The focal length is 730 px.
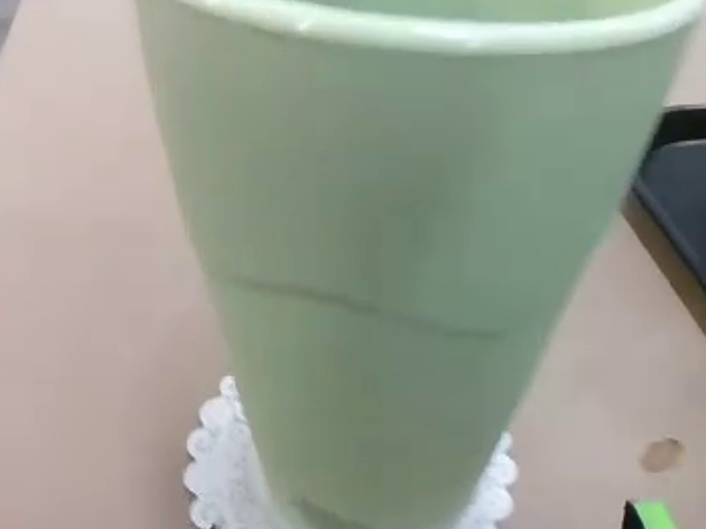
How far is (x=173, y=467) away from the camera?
0.21m

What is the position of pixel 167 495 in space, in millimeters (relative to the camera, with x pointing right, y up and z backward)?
(-55, -67, -202)

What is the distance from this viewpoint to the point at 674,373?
0.766ft

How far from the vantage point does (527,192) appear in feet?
0.29

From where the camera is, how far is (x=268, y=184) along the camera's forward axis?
89mm

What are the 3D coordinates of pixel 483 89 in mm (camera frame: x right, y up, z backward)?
(14, 19, -75)

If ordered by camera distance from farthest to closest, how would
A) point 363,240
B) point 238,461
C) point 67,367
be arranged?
point 67,367 > point 238,461 > point 363,240

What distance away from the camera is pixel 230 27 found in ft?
0.24

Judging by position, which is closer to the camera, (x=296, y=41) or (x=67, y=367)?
(x=296, y=41)

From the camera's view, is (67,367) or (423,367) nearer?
(423,367)

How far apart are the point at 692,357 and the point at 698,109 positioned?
150mm

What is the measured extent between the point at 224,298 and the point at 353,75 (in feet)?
0.19

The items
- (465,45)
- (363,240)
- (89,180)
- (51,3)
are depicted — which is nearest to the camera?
(465,45)

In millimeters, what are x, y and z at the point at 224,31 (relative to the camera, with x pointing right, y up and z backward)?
(-14, 25, -75)

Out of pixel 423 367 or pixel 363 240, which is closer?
pixel 363 240

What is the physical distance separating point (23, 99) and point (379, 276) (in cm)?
31.9

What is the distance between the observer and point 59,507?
0.20 meters

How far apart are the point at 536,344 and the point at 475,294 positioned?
27 mm

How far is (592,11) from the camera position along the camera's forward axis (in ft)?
0.40

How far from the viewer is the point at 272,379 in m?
0.13

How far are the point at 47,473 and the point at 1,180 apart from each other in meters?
0.15

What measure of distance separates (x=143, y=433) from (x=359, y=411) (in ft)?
0.38

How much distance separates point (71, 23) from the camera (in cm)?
40.8
